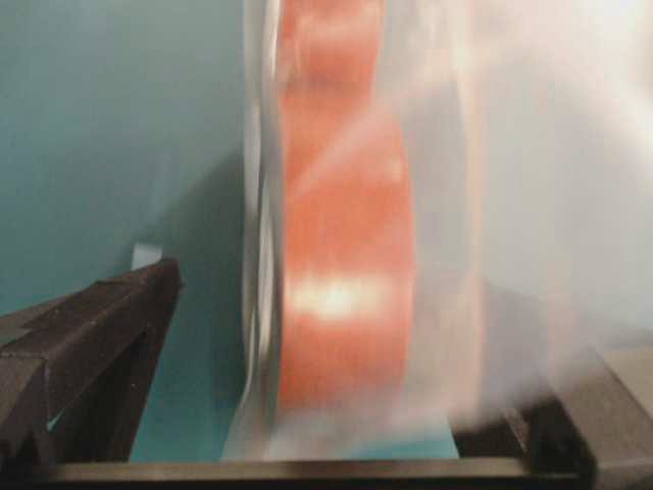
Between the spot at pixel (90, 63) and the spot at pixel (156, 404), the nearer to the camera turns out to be the spot at pixel (156, 404).
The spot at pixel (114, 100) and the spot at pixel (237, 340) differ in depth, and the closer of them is the spot at pixel (237, 340).
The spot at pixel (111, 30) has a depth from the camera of 20.8cm.
